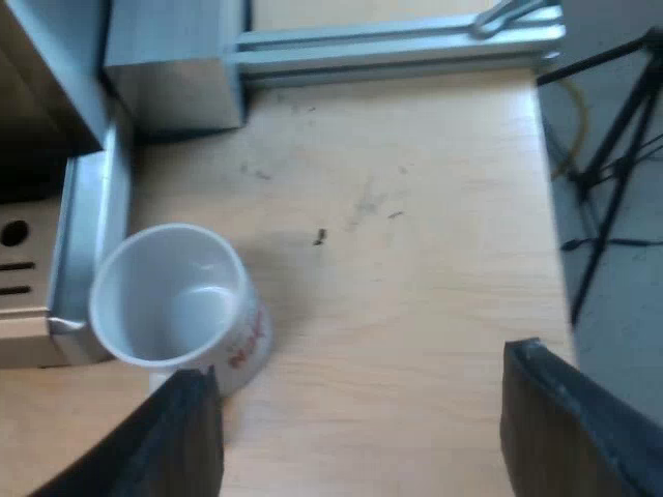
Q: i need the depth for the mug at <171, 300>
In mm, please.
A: 419
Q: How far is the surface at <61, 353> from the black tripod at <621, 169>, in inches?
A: 36.3
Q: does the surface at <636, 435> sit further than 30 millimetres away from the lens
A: Yes.
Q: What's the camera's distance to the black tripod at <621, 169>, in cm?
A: 103.8
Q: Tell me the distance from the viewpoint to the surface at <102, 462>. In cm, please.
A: 7.9
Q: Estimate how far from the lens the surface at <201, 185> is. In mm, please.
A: 469
